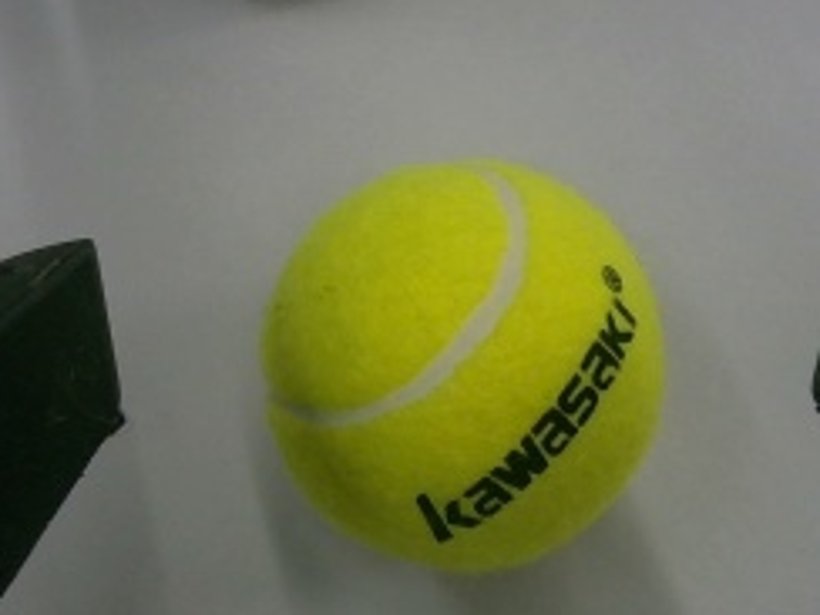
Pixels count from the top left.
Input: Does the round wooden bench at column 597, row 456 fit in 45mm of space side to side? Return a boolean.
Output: not in the image
Input: Does the photo show a tennis ball? Return a boolean.
Output: true
